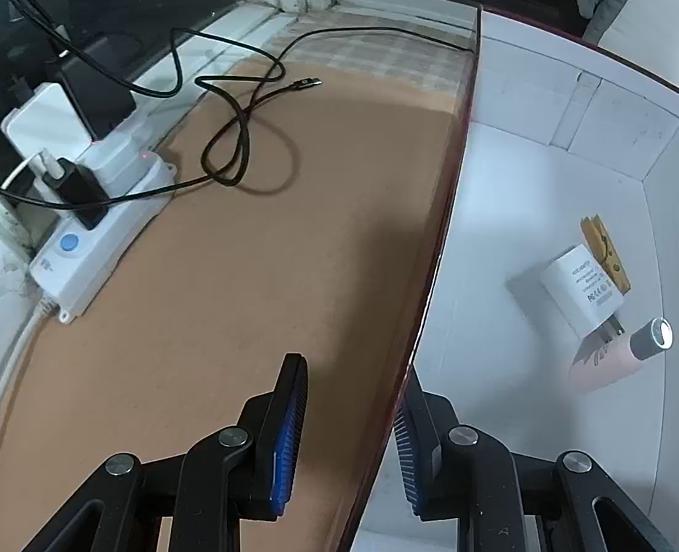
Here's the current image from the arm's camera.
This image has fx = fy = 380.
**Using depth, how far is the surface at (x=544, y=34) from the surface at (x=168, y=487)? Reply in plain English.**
approx 301 mm

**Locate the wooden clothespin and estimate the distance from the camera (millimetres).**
(x=605, y=252), 207 mm

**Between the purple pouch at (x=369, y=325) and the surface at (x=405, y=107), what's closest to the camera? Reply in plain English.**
No purple pouch in view, so I can't say.

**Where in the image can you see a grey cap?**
(x=650, y=340)

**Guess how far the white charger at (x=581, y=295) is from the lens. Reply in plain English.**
The white charger at (x=581, y=295) sits about 182 mm away.

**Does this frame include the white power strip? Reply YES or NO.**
YES

